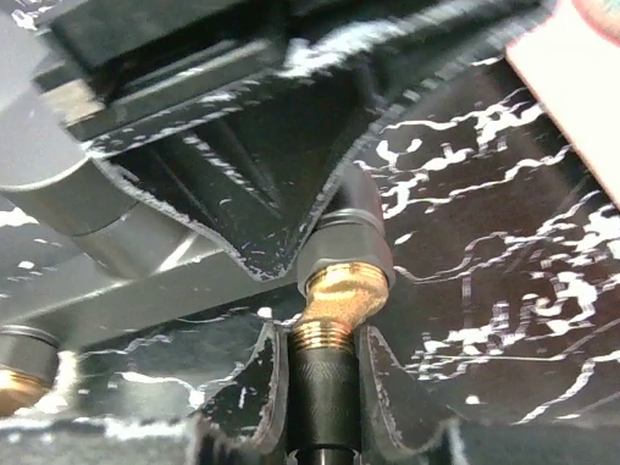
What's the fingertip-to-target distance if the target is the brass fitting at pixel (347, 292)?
1.7 centimetres
